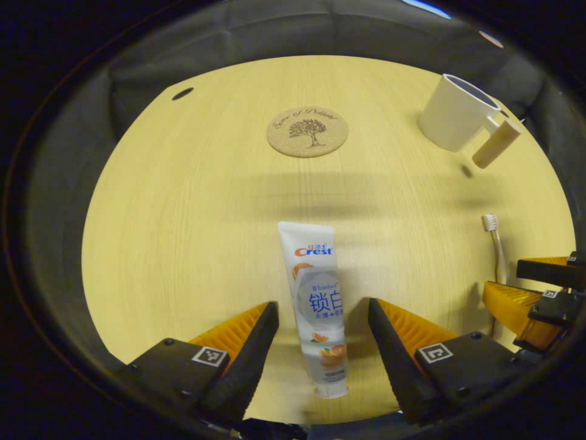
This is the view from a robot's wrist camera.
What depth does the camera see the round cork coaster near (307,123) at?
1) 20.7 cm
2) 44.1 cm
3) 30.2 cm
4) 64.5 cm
1
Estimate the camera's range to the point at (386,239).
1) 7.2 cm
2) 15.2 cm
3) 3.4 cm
2
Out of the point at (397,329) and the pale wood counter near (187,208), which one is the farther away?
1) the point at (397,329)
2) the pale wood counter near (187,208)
2
